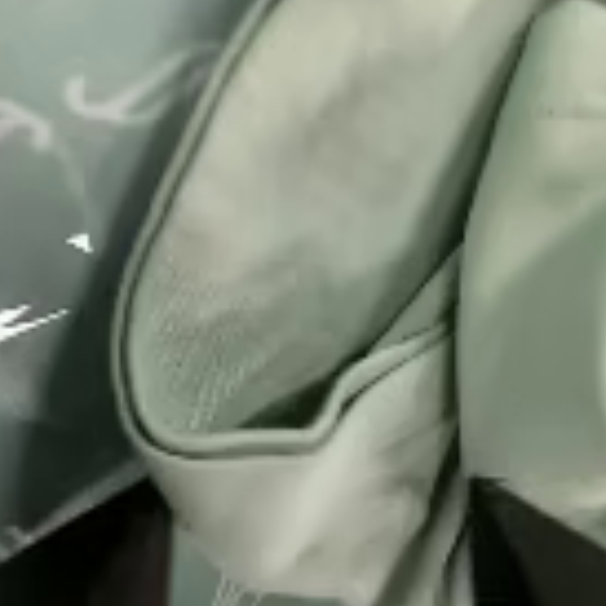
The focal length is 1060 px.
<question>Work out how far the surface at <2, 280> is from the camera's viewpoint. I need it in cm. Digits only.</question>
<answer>13.4</answer>
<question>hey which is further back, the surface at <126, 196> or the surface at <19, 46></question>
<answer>surface at <126, 196></answer>
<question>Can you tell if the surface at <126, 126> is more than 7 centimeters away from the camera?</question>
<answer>Yes</answer>
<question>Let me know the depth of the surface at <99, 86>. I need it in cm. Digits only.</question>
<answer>13.4</answer>
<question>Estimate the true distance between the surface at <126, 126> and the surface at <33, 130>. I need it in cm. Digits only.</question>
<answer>1.4</answer>
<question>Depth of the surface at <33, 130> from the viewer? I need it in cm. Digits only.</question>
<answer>12.9</answer>
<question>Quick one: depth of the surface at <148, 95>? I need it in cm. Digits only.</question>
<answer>14.1</answer>
